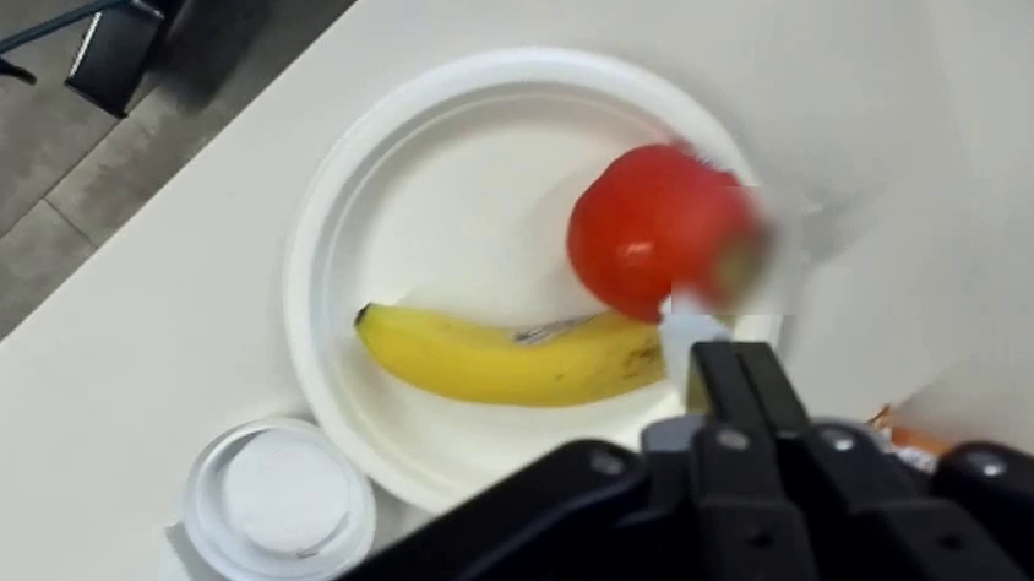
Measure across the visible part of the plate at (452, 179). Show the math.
True size ≈ 22.3 cm
Edge pixels: (425, 507), (577, 52)
Size in the image = sqrt((577 - 425)^2 + (507 - 52)^2) = 480 px
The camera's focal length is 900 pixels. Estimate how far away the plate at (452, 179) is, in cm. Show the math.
Depth = focal length * true size / size in the image = 900 * 22.3 / 480 = 41.8 cm
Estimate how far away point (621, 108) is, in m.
0.391
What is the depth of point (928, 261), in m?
0.430
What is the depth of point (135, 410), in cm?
43.8
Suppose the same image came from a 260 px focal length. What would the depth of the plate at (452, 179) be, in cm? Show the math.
Depth = focal length * true size / size in the image = 260 * 22.3 / 480 = 12.1 cm
